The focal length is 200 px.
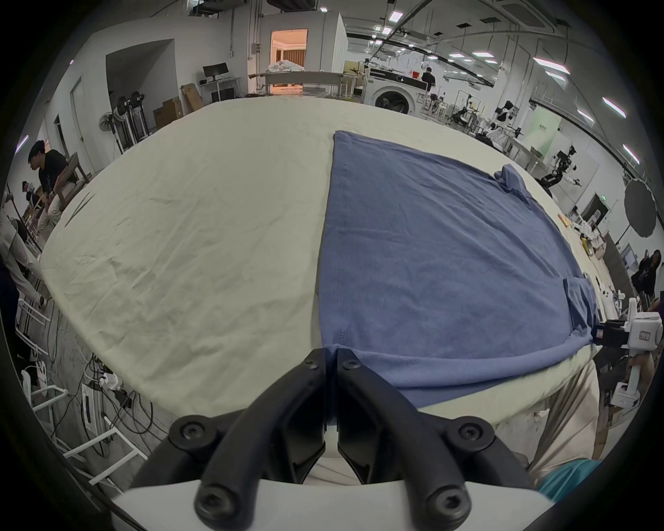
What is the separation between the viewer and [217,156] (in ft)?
0.895

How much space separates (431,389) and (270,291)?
0.162 m

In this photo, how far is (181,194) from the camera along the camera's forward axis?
0.687 ft

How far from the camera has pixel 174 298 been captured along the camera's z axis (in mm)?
136

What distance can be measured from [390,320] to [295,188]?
0.189 meters

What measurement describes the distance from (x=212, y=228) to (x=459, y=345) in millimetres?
282

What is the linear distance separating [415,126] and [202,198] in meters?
0.734

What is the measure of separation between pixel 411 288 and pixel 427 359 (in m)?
0.068

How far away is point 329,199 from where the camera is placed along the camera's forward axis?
228 millimetres

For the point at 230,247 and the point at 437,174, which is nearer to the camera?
the point at 230,247

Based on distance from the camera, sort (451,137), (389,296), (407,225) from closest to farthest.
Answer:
1. (389,296)
2. (407,225)
3. (451,137)

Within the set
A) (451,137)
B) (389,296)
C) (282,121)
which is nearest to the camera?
(389,296)

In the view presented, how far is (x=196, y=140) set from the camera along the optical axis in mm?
324

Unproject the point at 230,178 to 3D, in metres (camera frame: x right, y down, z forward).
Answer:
(-0.144, -0.123, 0.235)

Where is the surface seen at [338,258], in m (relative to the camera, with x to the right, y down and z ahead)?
(0.005, -0.007, 0.183)

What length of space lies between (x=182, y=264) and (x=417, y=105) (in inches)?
90.01

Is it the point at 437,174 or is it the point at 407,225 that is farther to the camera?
the point at 437,174

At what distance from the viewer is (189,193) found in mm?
213

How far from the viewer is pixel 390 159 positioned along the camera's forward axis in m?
0.314

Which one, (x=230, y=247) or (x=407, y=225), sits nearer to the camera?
(x=230, y=247)

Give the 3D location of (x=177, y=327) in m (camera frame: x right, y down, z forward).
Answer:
(-0.130, 0.051, 0.126)

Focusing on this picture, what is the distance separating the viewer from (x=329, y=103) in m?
0.646

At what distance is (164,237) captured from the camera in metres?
0.168
